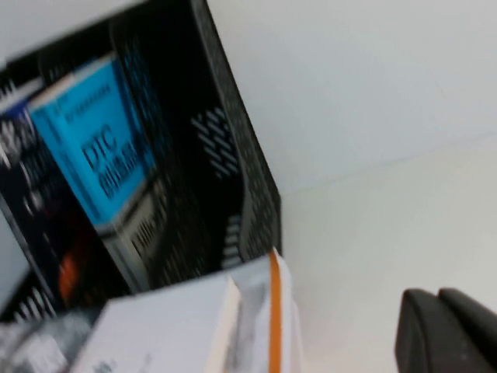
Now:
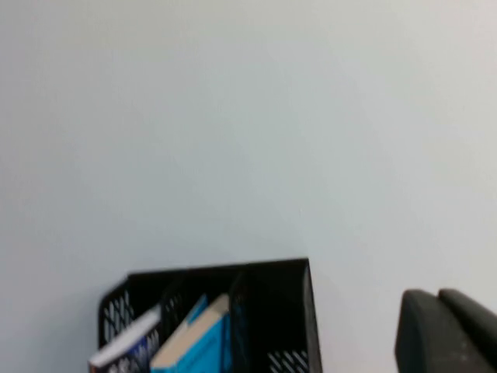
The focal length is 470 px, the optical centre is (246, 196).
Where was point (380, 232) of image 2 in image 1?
out of view
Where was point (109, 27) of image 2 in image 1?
out of view
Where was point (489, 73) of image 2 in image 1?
out of view
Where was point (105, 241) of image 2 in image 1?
out of view
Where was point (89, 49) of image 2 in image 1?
out of view
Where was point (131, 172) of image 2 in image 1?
out of view
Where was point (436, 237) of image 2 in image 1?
out of view
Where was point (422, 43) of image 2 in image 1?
out of view
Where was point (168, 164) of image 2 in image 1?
out of view
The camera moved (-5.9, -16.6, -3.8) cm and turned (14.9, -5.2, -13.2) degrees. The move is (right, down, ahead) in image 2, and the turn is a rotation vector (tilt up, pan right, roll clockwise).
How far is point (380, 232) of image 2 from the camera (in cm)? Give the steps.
Same point in image 1: out of view, so can't triangulate
Depth by eye ≈ 60.1 cm
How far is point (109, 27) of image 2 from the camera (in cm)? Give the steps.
Same point in image 1: out of view, so can't triangulate
Depth by eye ≈ 62.1 cm
